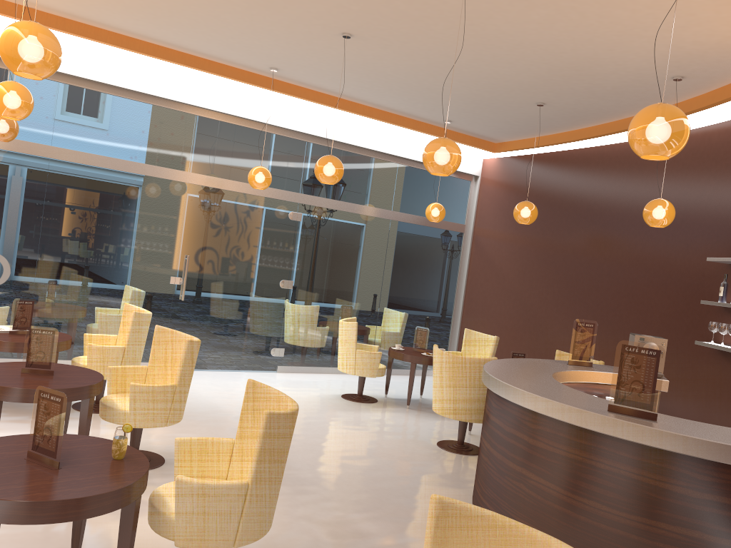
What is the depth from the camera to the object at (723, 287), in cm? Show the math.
Opposite edges: (725, 274), (723, 303)
Physical size across the line of sight ≈ 30.2 cm
Apparent size = sqrt((725 - 723)^2 + (303 - 274)^2) = 29 px
Focal length ≈ 630 px
Depth = focal length * physical size / apparent size = 630 * 30.2 / 29 = 656.1 cm
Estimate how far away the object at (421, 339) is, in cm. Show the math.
Opposite edges: (423, 326), (420, 349)
Physical size across the line of sight ≈ 30.2 cm
Apparent size = sqrt((423 - 420)^2 + (349 - 326)^2) = 23 px
Depth = focal length * physical size / apparent size = 630 * 30.2 / 23 = 827.2 cm
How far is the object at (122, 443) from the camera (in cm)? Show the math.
Opposite edges: (126, 423), (115, 459)
Physical size across the line of sight ≈ 17.9 cm
Apparent size = sqrt((126 - 115)^2 + (459 - 423)^2) = 38 px
Depth = focal length * physical size / apparent size = 630 * 17.9 / 38 = 296.8 cm
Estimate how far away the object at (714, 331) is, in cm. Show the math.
Opposite edges: (713, 321), (712, 343)
Physical size across the line of sight ≈ 23.0 cm
Apparent size = sqrt((713 - 712)^2 + (343 - 321)^2) = 22 px
Depth = focal length * physical size / apparent size = 630 * 23.0 / 22 = 658.6 cm
